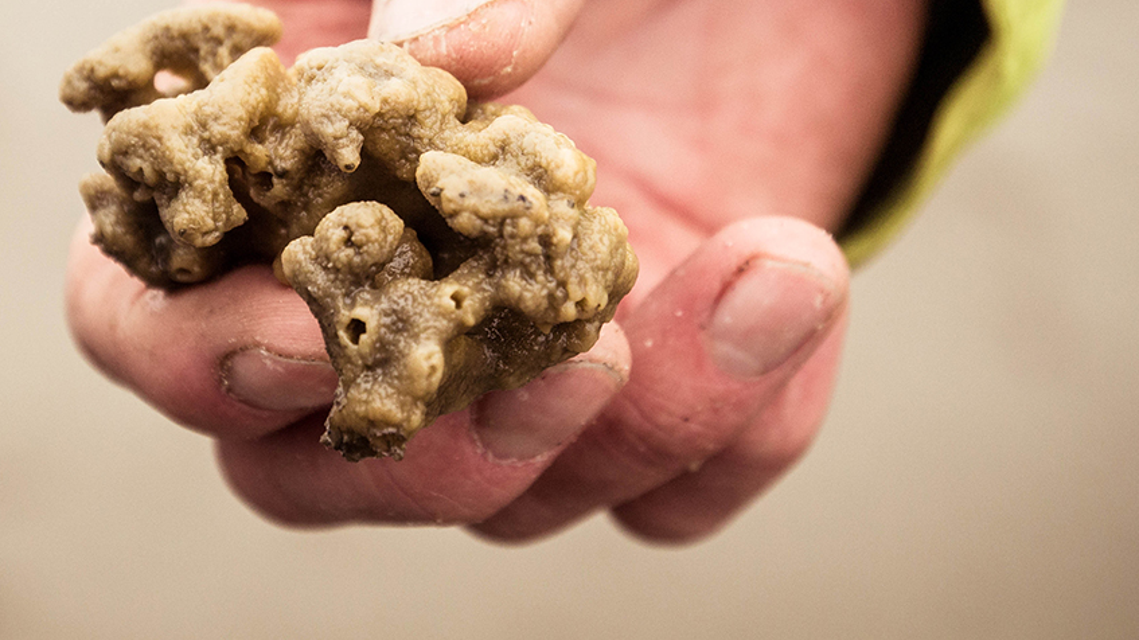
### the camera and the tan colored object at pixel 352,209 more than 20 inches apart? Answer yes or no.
no

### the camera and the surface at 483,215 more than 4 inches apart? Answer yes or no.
yes

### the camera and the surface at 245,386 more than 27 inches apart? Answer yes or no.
no

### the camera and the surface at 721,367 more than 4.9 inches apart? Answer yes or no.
yes

